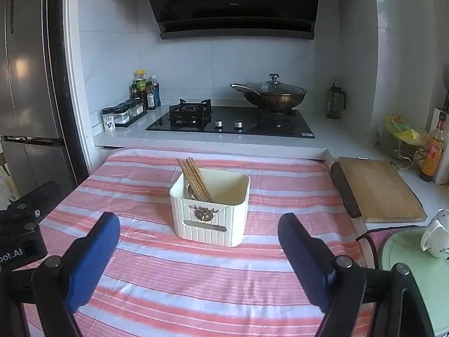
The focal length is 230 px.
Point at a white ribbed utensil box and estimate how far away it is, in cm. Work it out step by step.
Pixel: (219, 224)
Edges: (171, 202), (247, 211)
Size in the image = sqrt((247 - 171)**2 + (211 - 202)**2) = 77 px
Actual size ~ 15.9 cm
Distance = focal length * actual size / size in the image = 230 * 15.9 / 77 = 47.5 cm
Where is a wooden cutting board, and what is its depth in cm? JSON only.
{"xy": [384, 197], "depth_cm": 44.4}
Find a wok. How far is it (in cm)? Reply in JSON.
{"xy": [272, 95], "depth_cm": 92.9}
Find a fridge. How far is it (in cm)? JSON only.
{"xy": [29, 83], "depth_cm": 93.1}
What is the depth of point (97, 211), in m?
0.600
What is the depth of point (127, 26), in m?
1.200
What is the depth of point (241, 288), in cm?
37.8
